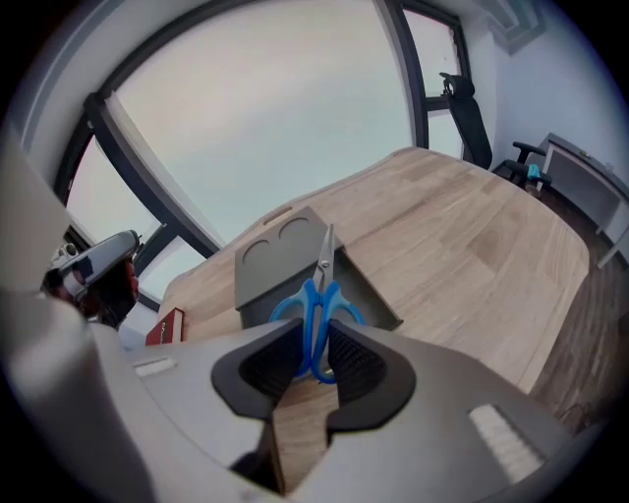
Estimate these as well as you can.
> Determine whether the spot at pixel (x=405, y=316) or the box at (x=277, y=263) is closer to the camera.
the spot at pixel (x=405, y=316)
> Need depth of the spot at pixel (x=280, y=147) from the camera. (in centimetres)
~69.2 cm
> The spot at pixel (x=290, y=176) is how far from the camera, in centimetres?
~81.2 cm
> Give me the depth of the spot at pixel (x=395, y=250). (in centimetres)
~27.3 cm
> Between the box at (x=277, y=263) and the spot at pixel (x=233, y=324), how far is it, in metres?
~0.183 m
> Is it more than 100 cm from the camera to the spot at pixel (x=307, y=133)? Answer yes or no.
no
